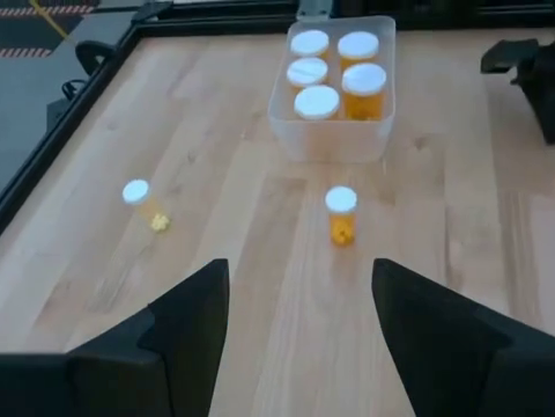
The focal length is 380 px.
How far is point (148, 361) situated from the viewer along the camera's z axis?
54mm

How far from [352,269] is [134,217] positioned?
9.62 inches

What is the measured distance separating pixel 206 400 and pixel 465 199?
346 millimetres

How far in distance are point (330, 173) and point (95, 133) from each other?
33.3 cm

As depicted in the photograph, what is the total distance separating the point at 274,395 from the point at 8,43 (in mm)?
3292

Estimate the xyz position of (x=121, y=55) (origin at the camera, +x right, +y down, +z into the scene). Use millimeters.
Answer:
(-253, -249, 602)

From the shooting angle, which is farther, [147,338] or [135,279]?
[135,279]

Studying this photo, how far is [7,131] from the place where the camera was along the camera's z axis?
2.028 m

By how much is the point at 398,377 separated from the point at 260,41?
1.635 ft

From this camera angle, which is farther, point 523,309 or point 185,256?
point 185,256

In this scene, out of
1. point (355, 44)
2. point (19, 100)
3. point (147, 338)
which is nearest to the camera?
point (147, 338)

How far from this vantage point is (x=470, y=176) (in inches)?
14.89

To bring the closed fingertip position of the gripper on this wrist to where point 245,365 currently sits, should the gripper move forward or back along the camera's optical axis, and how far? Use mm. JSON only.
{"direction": "forward", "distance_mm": 197}

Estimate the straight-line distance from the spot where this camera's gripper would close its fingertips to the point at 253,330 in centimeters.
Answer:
23.1

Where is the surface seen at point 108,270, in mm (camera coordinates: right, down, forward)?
(-176, 64, 382)

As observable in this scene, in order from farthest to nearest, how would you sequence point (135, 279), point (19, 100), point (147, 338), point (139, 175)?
point (19, 100), point (139, 175), point (135, 279), point (147, 338)

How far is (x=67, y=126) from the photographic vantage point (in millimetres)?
517

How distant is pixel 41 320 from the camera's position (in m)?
0.359

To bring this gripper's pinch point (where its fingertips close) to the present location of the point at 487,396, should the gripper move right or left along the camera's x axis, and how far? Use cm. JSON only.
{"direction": "right", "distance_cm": 2.6}

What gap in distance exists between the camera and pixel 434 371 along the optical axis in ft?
0.248

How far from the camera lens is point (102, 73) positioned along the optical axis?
57.3 centimetres

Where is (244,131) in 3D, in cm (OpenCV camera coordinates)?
(-4.1, -9.6, 46.9)

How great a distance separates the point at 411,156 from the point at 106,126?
0.402 m

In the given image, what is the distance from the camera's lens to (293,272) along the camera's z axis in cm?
34.8

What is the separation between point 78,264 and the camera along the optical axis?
0.391 meters

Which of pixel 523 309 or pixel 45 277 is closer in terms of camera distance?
pixel 523 309

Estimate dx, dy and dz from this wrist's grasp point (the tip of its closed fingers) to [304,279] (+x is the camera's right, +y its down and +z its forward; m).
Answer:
(0.017, 0.045, 0.233)
